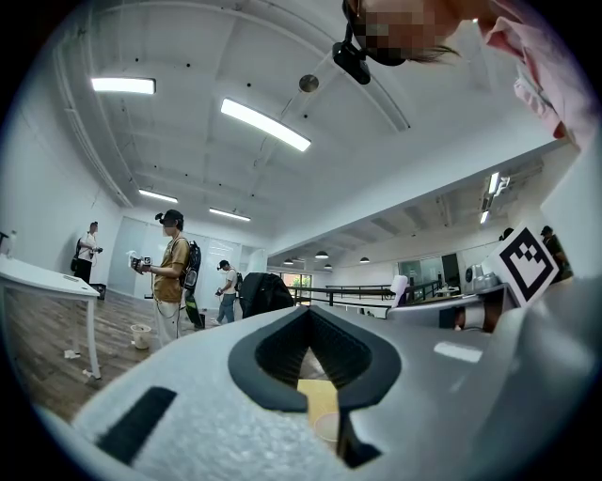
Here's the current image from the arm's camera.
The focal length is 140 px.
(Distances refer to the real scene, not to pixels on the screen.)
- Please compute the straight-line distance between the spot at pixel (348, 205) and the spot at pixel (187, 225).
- 4.3 metres
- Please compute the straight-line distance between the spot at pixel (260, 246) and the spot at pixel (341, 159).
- 3.5 metres
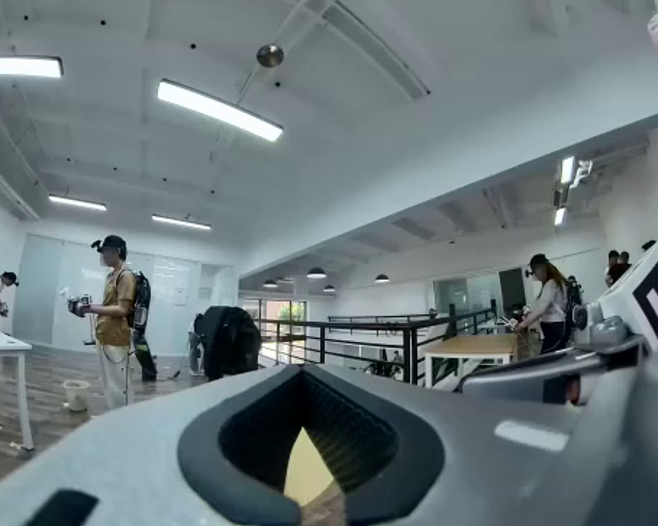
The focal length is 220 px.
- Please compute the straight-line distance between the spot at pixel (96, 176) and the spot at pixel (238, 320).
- 4.0 metres
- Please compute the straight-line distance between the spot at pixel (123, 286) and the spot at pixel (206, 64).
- 2.1 metres
